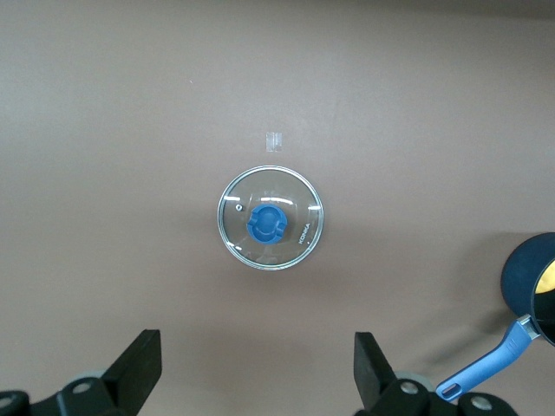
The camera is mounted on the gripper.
From the lens, the lid is about 50.0 centimetres away.
The lid measures 17.0 centimetres across.
